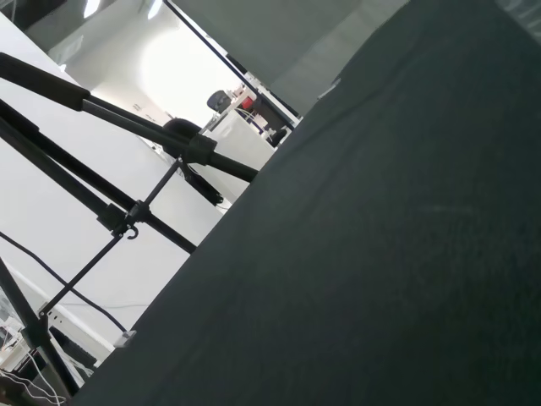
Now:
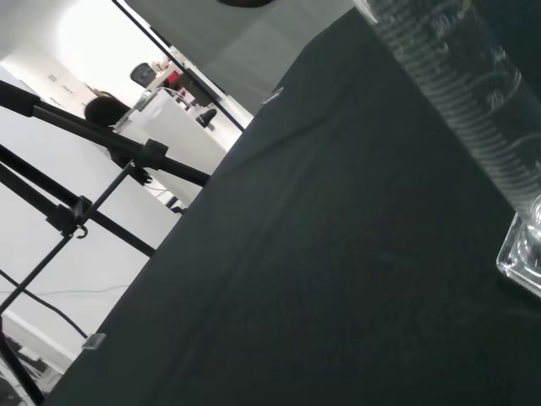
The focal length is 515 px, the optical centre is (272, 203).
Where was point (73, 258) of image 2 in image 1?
[142, 273]
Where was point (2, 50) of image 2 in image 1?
[92, 81]
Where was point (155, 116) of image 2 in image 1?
[226, 135]
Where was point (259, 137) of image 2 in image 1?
[311, 125]
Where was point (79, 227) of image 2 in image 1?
[129, 228]
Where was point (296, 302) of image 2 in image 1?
[325, 278]
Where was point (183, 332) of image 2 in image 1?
[205, 324]
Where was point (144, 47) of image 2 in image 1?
[221, 75]
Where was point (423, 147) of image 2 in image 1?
[493, 87]
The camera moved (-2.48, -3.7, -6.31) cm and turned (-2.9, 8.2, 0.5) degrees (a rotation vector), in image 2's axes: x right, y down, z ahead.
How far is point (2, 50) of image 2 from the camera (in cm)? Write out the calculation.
Match in image 1: (92, 81)
Lens distortion: small
Corrected for the turn = (92, 81) rotated by (2.9, -8.2, -0.5) degrees = (0, 46)
Disparity in y = 46 - 50 = -4 px, too small to triangulate
Estimated depth ~ 799.0 cm
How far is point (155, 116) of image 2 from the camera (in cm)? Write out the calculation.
Match in image 1: (226, 135)
Lens distortion: small
Corrected for the turn = (226, 135) rotated by (2.9, -8.2, -0.5) degrees = (149, 107)
Disparity in y = 107 - 116 = -9 px, too small to triangulate
Estimated depth ~ 270.3 cm
